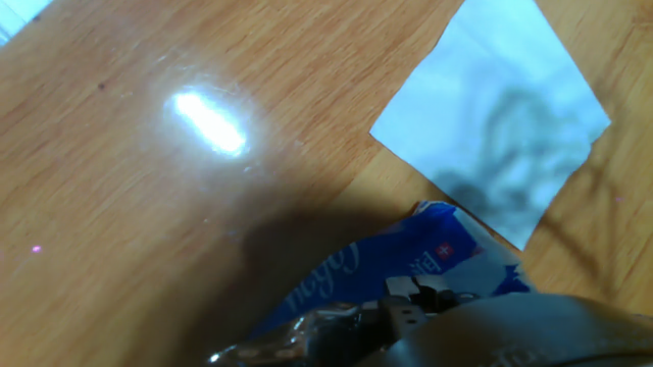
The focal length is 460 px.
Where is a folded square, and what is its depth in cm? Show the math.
Pixel: (496, 117)
Edges: (444, 191), (558, 38)
Size in pixels = √((558 - 444)² + (191 - 38)²) = 191 px
Real size ≈ 11.6 cm
Depth = focal length · real size / size in pixels = 460 · 11.6 / 191 = 27.9 cm
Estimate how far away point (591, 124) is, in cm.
28.3
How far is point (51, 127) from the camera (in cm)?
21.9
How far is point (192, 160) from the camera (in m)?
0.233
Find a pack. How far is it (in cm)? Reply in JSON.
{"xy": [379, 270], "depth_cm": 22.6}
